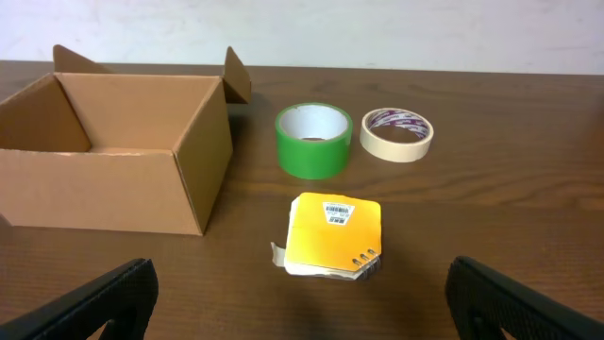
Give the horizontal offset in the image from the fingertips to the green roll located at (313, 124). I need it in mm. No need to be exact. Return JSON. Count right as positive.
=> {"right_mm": 17}
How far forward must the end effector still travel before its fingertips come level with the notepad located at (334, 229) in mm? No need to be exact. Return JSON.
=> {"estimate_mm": 156}
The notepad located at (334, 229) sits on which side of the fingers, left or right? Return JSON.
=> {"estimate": "right"}
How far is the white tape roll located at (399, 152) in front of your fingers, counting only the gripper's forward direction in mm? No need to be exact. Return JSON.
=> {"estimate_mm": 274}
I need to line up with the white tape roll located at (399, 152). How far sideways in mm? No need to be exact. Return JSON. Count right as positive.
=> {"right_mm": 119}
